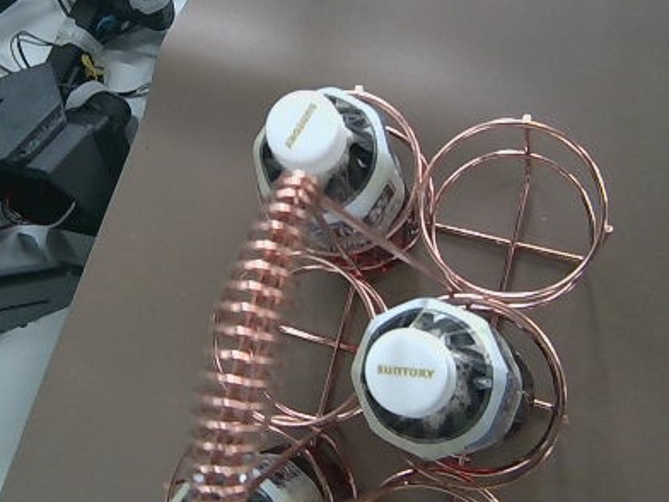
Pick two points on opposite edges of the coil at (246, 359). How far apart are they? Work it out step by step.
Actual size ~ 2.3 cm
Edges: (213, 352), (273, 366)
Apparent size = sqrt((273 - 213)**2 + (366 - 352)**2) = 62 px
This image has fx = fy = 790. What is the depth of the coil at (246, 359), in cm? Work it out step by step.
Depth = focal length * actual size / apparent size = 790 * 2.3 / 62 = 29.3 cm
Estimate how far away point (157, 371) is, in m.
0.526
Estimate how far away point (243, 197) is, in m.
0.537
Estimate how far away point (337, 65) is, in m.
0.540
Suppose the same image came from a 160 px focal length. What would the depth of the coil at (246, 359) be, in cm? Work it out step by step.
Depth = focal length * actual size / apparent size = 160 * 2.3 / 62 = 5.9 cm
